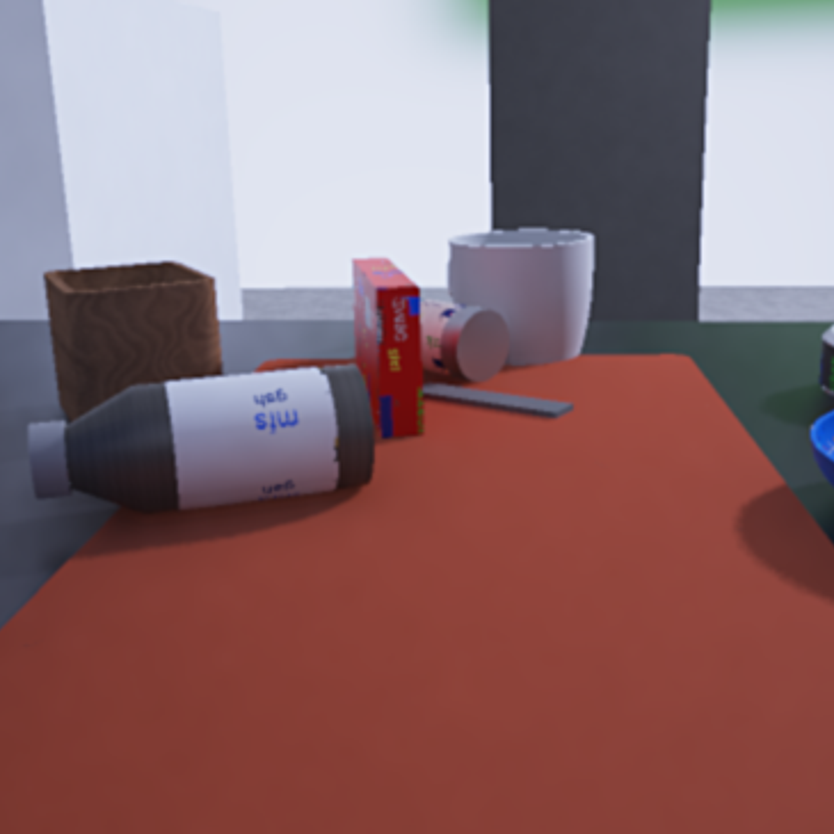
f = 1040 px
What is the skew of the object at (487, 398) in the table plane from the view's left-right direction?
Approximately 35°
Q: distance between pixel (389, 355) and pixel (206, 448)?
Approximately 128mm
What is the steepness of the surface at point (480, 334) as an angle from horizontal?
Approximately 90°
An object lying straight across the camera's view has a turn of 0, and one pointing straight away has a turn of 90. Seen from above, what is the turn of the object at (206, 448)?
Approximately 17°
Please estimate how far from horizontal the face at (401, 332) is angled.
Approximately 90°
